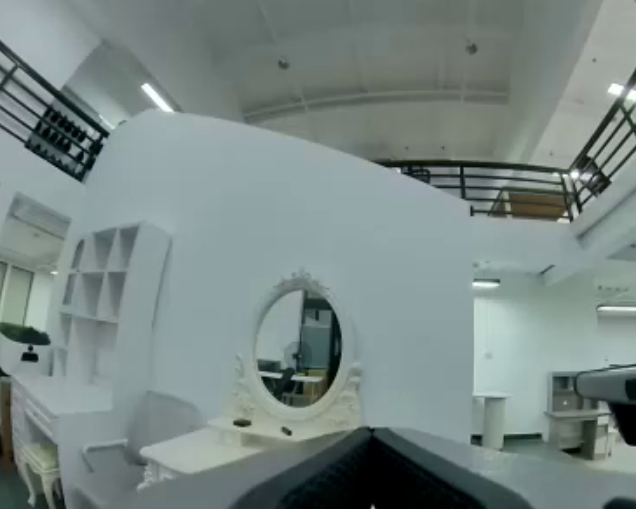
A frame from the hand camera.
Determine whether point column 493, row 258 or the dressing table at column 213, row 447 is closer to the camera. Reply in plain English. It's the dressing table at column 213, row 447.
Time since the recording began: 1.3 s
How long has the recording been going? The recording has been going for 1.3 s.
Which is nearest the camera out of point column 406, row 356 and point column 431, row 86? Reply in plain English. Closer: point column 406, row 356
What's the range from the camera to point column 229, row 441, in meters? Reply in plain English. That's 0.98 metres.
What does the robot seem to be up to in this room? No clear task is visible, though the gripper is facing a white vanity with two small dark items on it.
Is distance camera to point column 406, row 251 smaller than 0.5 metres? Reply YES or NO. NO.
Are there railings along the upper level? Yes, dark railings run along the upper level.
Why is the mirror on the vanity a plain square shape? It isn't square; the mirror is oval with an ornate frame.
